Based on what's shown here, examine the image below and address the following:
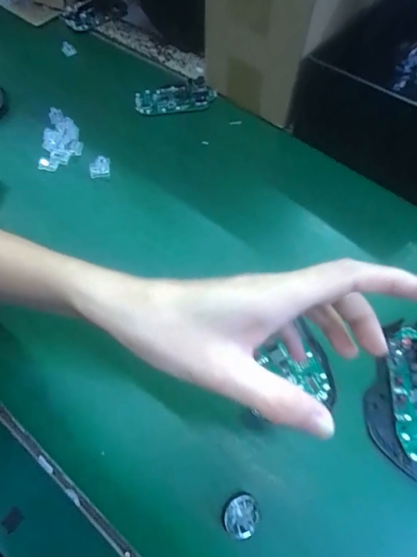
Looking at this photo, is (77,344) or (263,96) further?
(263,96)

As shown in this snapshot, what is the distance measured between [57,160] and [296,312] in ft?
1.145

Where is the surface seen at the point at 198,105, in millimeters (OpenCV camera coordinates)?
(-12, -210, 415)

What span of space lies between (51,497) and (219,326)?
204 mm

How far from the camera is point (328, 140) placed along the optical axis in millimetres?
405

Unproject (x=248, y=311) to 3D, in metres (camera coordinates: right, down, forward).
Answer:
(0.018, 0.015, 0.154)

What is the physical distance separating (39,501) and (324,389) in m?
0.225

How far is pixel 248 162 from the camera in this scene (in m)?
0.444

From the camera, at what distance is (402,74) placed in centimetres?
40.5

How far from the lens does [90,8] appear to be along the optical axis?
1.530ft

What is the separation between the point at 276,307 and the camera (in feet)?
0.503

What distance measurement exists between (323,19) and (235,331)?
309 mm

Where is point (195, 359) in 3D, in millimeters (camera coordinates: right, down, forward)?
(-5, 35, 148)

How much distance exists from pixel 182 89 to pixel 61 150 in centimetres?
16.7

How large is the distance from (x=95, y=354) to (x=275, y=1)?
34.7 centimetres

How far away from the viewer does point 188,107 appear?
0.413 metres

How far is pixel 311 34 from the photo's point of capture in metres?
0.301

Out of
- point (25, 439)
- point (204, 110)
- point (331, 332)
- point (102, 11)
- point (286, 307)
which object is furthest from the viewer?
point (102, 11)

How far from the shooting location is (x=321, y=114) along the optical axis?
380mm

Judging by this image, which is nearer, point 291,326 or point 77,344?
point 291,326

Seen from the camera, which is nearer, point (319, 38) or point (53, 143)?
point (319, 38)

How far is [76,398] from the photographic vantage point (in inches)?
11.89

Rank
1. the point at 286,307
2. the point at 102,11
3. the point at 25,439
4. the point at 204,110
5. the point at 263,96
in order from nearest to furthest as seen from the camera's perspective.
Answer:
the point at 286,307 → the point at 25,439 → the point at 263,96 → the point at 204,110 → the point at 102,11
